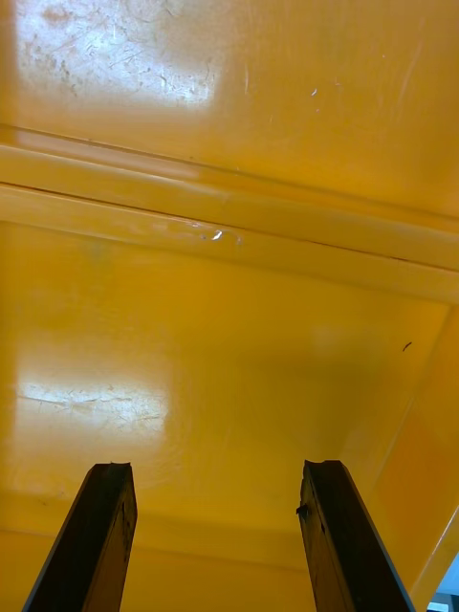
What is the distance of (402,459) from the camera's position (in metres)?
0.258

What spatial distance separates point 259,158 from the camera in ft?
0.677

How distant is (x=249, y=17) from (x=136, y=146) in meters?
0.085

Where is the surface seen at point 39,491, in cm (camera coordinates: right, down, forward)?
(-14.0, 15.1, 28.9)

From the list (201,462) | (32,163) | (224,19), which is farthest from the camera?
(201,462)

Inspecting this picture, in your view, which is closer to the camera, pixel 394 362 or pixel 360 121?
pixel 360 121

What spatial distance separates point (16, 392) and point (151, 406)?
0.094 metres

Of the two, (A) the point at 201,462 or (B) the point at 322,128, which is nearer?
(B) the point at 322,128

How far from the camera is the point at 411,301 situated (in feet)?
0.769

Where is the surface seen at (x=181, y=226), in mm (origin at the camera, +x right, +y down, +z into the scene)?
(-16, -29, 155)

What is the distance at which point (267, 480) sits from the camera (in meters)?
0.284

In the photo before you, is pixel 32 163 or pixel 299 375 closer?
pixel 32 163

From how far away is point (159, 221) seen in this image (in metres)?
0.154

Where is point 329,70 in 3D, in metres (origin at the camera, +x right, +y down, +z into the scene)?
(0.056, -0.117, 0.192)

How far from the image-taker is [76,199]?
5.98 inches

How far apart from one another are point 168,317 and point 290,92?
0.478 feet

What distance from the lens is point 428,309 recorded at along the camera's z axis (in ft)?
0.775

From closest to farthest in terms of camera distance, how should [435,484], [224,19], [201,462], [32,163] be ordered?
[32,163] < [224,19] < [435,484] < [201,462]

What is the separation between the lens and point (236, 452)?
10.83 inches

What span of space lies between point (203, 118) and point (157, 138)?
2.7 cm

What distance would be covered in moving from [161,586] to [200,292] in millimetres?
243

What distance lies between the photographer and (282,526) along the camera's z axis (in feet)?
0.986

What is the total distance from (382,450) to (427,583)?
0.255ft
